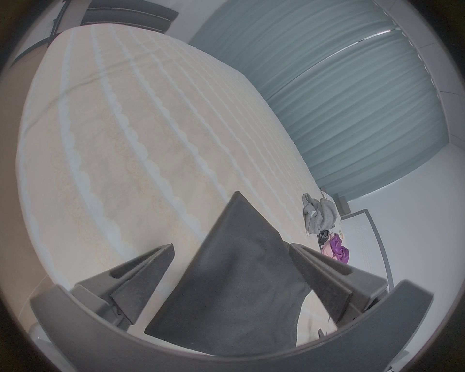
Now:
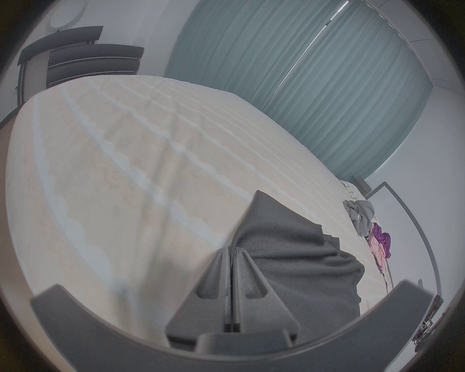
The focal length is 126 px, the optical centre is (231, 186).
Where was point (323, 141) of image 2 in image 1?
[317, 148]
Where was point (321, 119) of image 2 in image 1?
[321, 126]
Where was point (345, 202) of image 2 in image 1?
[305, 195]
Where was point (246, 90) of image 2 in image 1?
[259, 77]
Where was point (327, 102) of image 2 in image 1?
[333, 112]
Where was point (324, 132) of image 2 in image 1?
[320, 140]
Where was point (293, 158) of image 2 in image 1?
[255, 125]
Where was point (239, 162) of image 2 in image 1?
[171, 83]
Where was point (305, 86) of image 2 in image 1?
[315, 90]
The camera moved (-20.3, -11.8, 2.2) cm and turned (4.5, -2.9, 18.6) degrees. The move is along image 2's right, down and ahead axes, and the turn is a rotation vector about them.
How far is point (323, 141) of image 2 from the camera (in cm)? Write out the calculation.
Match in image 1: (317, 148)
Lens distortion: too large to triangulate
Depth: about 126.1 cm
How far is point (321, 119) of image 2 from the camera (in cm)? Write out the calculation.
Match in image 1: (321, 126)
Lens distortion: too large to triangulate
Depth: about 115.0 cm
